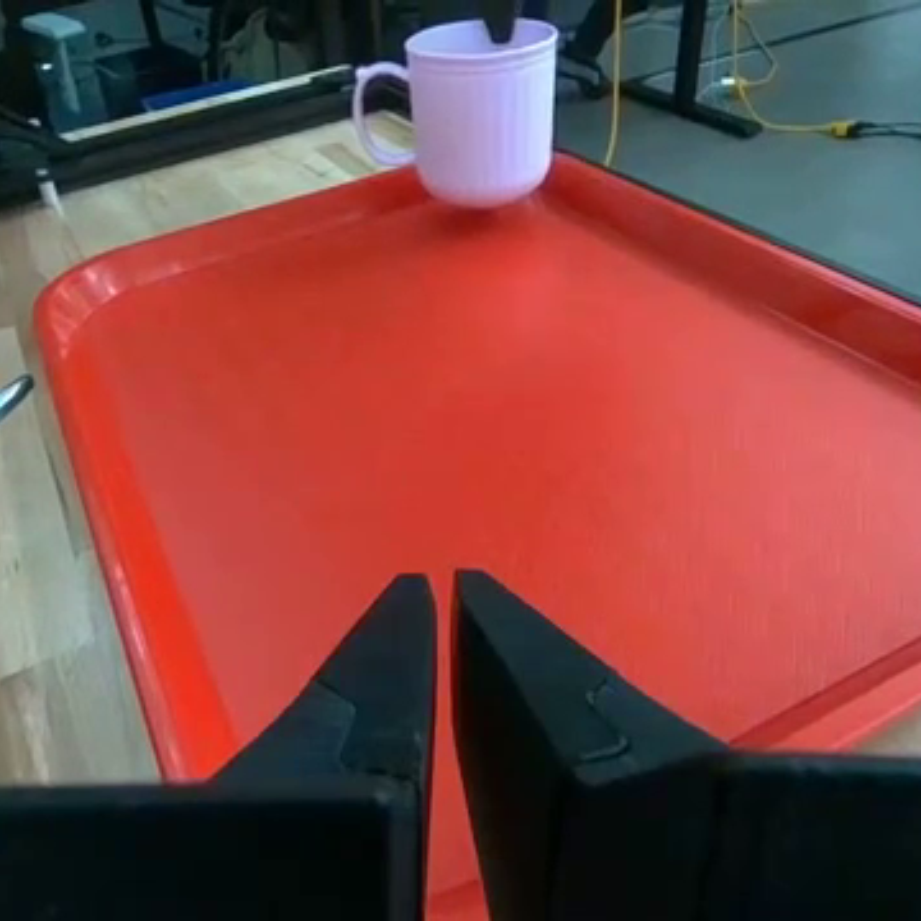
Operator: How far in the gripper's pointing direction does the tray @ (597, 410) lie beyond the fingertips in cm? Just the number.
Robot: 25.3
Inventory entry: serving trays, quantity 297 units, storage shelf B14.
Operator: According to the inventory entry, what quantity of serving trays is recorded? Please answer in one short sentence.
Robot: The recorded quantity is 297 units.
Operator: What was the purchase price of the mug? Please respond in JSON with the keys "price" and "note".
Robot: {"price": null, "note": "The purchase price cannot be determined from the photo."}
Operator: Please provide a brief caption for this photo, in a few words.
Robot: Lavender mug above a red tray
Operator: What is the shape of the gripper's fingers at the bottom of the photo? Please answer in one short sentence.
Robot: The fingers are wedge-shaped and taper toward their tips.
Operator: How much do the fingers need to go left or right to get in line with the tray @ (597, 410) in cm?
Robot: right 9.5
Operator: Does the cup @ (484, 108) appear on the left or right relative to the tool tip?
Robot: right
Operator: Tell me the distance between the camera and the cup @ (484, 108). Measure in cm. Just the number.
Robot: 46.3
